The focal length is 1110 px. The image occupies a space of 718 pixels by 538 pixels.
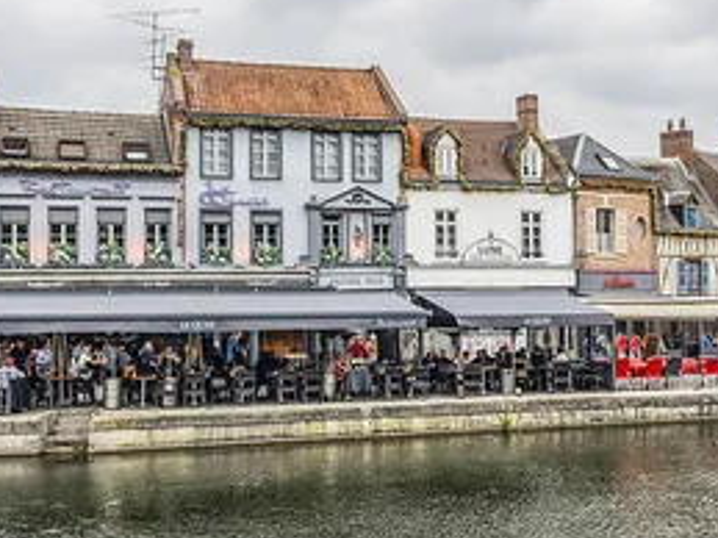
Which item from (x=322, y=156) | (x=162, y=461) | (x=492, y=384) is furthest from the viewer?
(x=322, y=156)

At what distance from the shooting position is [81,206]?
34.0 meters

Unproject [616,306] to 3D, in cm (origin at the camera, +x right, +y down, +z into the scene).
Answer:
(825, 120, 3492)

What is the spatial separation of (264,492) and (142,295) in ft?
37.6

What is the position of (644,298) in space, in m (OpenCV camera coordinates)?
(10.06, 1.03, 38.36)

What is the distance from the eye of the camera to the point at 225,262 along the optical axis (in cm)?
3480

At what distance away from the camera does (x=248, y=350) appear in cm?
3441

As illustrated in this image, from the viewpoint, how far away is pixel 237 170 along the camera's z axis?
1387 inches

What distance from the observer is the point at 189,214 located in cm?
3472

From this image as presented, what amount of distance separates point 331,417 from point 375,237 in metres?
9.77

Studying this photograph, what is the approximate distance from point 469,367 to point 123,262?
11.0 m

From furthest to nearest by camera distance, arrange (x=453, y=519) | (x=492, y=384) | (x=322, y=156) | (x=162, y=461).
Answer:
1. (x=322, y=156)
2. (x=492, y=384)
3. (x=162, y=461)
4. (x=453, y=519)

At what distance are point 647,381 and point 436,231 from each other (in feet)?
29.3

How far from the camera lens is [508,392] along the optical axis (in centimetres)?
2989

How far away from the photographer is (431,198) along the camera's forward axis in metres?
36.8

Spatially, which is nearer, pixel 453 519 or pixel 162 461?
pixel 453 519

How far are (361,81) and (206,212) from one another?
24.3 feet

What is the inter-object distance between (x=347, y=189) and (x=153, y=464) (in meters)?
13.5

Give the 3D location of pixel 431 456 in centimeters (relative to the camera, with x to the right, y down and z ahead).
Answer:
(167, 428, 2544)

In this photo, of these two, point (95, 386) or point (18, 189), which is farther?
point (18, 189)

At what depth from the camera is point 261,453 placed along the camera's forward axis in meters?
26.2

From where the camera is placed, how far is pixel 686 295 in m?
40.9

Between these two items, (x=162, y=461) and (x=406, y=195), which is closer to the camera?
(x=162, y=461)
